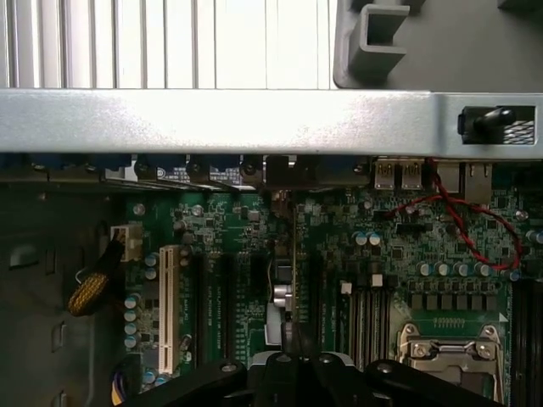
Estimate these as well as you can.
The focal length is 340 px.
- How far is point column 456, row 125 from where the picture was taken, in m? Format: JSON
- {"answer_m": 0.086}
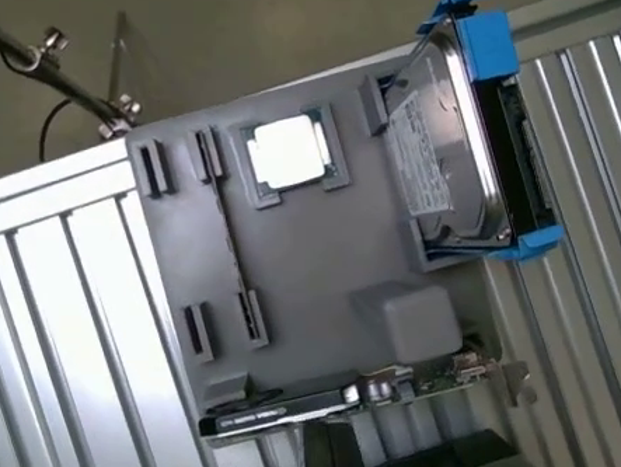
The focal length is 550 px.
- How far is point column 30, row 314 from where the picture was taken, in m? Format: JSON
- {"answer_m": 0.369}
